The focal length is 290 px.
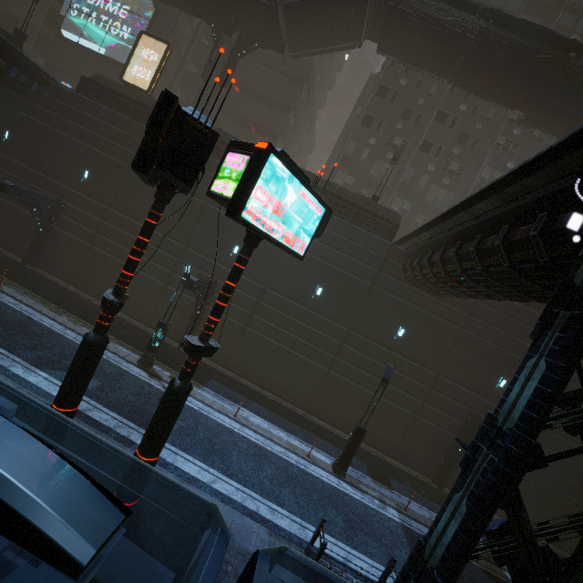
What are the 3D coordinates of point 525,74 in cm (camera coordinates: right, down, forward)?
(1547, -1438, 1930)

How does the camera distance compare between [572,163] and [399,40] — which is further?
[399,40]

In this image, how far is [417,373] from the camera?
17875 mm

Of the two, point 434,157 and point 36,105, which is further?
point 434,157

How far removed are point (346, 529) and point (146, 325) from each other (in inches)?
635

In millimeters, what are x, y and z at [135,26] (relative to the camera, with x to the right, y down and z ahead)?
(-16229, -27490, 30281)

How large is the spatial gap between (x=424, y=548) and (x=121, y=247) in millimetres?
21273

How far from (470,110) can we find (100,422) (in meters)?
37.2

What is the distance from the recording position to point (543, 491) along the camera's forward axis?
1728 cm

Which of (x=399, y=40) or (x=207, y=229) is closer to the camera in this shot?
(x=207, y=229)

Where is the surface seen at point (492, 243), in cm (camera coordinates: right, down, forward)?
(582, -139, 845)

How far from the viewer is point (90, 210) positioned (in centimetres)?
1973

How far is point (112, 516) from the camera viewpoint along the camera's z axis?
2371 millimetres

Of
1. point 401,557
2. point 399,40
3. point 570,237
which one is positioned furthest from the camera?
point 399,40

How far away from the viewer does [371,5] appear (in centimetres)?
2064

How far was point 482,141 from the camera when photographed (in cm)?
2775

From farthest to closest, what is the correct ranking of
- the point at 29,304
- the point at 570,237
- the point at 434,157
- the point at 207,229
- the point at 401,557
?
1. the point at 434,157
2. the point at 207,229
3. the point at 29,304
4. the point at 401,557
5. the point at 570,237

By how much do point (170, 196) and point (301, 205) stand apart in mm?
3141

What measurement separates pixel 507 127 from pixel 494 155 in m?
2.94

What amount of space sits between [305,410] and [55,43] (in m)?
45.2

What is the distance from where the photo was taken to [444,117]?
27156 mm

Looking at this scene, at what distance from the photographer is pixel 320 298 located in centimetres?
1859

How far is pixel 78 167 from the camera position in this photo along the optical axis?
20.0 meters
